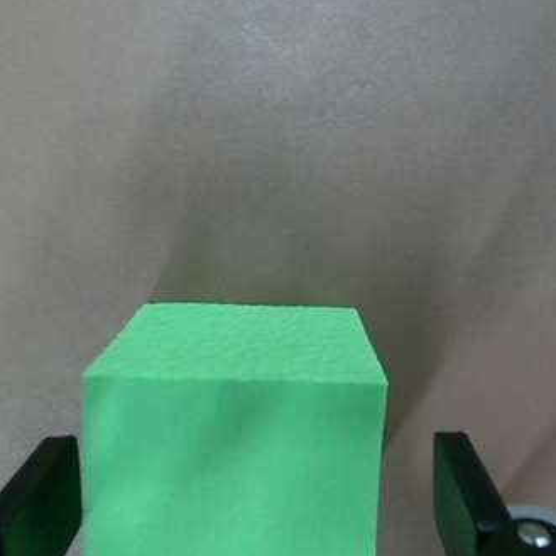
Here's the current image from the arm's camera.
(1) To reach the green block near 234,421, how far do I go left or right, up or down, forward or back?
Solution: 0.1 inches left, 0.9 inches up, 1.2 inches back
